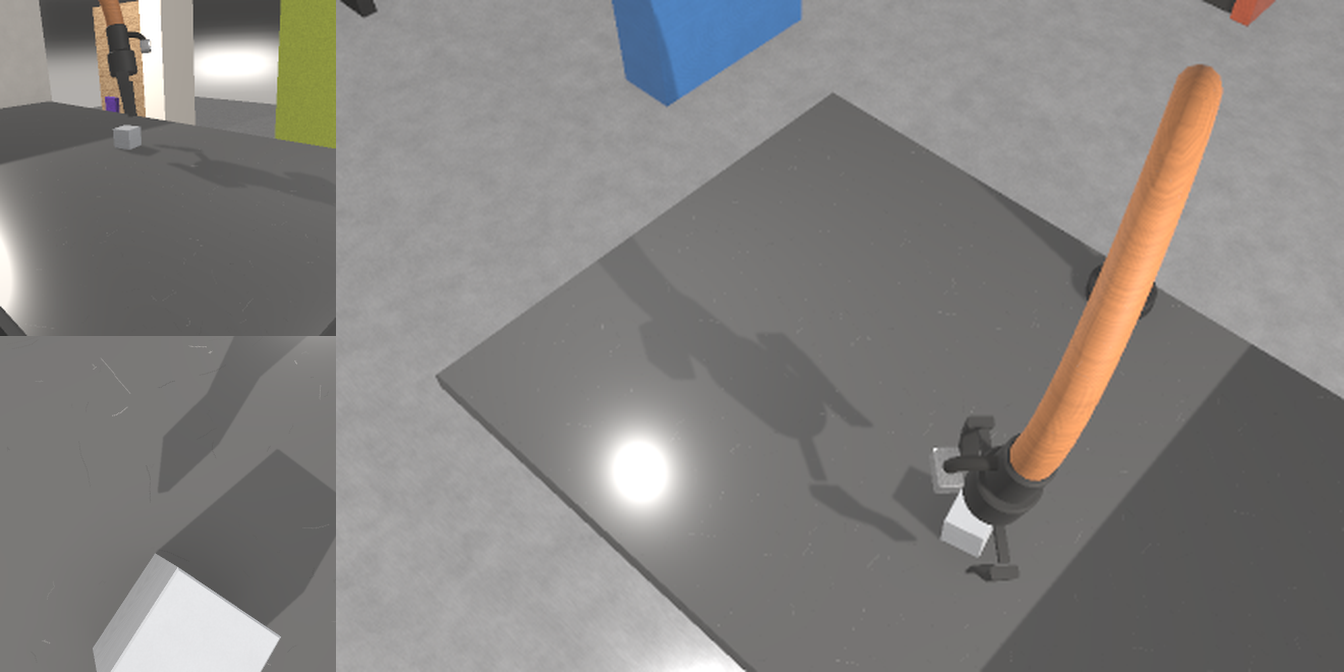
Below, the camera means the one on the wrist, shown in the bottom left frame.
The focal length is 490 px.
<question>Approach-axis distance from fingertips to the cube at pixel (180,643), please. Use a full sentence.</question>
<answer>The axial distance from the jaws to the cube at pixel (180,643) is 28 millimeters.</answer>
